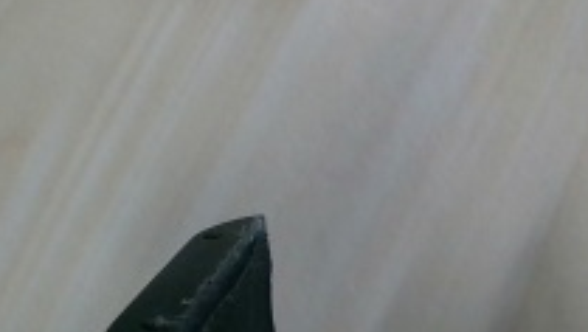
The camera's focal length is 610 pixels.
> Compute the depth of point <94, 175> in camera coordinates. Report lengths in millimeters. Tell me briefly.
Relative to the camera, point <94, 175> sits at a depth of 167 mm.
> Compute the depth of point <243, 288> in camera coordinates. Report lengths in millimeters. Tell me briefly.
Relative to the camera, point <243, 288> sits at a depth of 88 mm.
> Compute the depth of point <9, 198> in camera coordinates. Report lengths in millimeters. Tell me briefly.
Relative to the camera, point <9, 198> sits at a depth of 170 mm.
